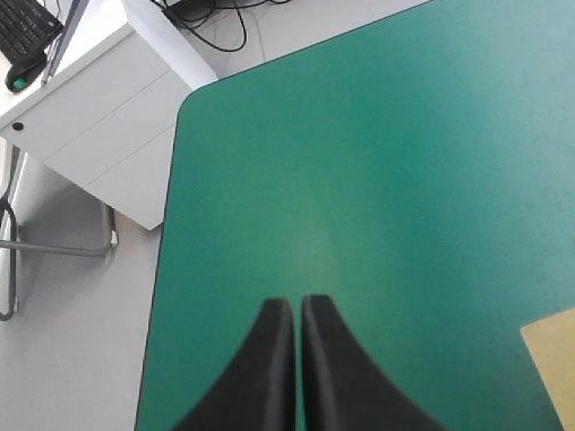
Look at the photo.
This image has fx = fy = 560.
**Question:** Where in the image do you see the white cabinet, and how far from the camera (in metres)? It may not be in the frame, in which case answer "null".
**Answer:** (89, 117), 1.40 metres

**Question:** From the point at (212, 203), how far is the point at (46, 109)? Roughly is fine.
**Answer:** I'd say 1.00 metres.

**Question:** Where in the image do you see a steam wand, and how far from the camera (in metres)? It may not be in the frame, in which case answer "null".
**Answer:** null

